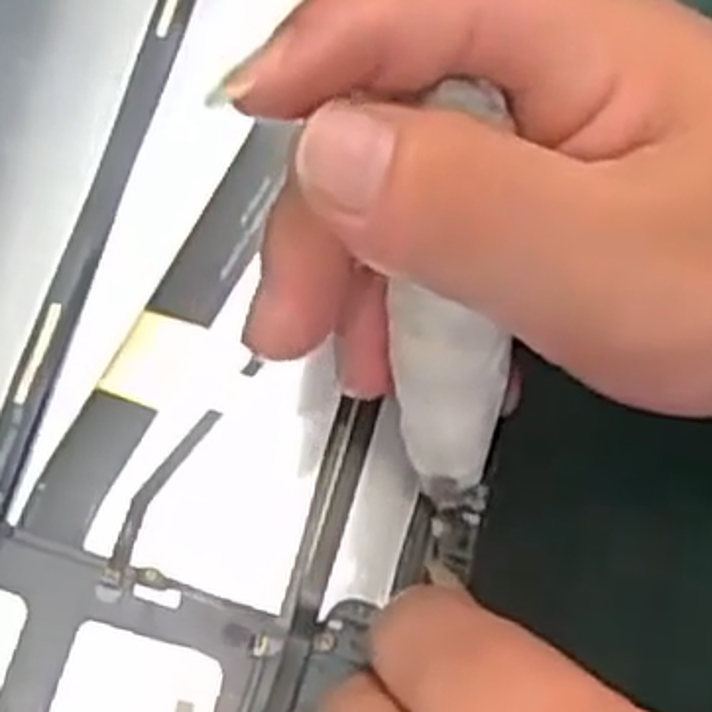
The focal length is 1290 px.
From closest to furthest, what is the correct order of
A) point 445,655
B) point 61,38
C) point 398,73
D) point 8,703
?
point 398,73 → point 445,655 → point 8,703 → point 61,38

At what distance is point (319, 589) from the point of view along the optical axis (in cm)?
24.1

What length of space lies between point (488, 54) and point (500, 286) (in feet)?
0.105

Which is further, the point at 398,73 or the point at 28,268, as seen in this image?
the point at 28,268

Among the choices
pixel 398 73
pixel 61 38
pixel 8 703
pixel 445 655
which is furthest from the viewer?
pixel 61 38

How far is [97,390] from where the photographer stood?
0.248m

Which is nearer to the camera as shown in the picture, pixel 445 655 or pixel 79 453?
pixel 445 655

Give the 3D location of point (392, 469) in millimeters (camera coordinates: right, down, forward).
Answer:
(7, 21, 245)

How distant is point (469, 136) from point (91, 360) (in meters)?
0.101

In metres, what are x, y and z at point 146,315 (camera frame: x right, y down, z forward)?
(-0.041, -0.008, 0.252)

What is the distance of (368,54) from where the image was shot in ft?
0.582

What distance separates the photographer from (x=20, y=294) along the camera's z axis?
250mm

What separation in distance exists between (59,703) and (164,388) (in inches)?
2.44

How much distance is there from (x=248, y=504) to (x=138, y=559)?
0.023 metres

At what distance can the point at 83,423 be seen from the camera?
24.6cm

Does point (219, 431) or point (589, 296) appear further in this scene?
point (219, 431)

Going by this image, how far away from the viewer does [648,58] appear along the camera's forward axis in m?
0.187

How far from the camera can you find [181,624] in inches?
9.36

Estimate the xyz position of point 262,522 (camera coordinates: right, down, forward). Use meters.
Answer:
(-0.018, 0.032, 0.244)

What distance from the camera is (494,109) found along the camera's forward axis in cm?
18.1

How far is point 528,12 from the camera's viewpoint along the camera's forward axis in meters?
0.183

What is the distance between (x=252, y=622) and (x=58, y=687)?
0.038 metres

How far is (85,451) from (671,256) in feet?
0.389
